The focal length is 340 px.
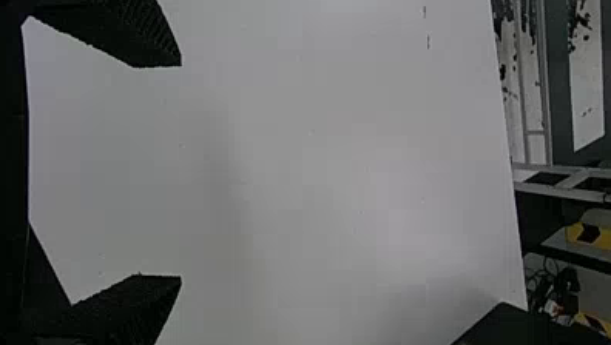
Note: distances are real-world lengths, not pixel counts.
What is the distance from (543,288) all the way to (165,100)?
249.1 cm

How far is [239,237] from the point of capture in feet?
1.109

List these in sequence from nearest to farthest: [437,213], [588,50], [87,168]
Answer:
[87,168]
[437,213]
[588,50]

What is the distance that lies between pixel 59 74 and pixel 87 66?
20 millimetres

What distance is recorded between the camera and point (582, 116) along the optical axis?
6.895 feet

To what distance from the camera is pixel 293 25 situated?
0.342 metres

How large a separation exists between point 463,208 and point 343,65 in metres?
0.286

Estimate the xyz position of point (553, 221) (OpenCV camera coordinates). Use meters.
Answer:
(1.536, 0.302, 2.043)

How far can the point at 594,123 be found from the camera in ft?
7.168

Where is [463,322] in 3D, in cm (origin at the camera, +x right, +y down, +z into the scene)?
(24.8, 23.6, 51.9)

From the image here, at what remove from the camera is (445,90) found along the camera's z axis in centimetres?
45.2

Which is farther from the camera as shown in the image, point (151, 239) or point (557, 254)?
point (557, 254)

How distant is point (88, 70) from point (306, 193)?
227mm

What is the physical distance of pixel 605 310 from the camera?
2.089 m

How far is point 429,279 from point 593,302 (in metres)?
2.473

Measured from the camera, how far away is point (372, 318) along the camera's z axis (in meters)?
0.430

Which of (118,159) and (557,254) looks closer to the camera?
(118,159)

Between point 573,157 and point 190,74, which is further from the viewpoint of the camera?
point 573,157

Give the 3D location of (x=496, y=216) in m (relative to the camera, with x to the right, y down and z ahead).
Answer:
(0.307, 0.071, 0.533)

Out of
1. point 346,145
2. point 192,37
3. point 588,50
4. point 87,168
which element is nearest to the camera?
point 87,168

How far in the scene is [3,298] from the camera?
0.084 meters

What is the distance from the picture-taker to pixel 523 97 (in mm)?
1621

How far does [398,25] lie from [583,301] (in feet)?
8.832
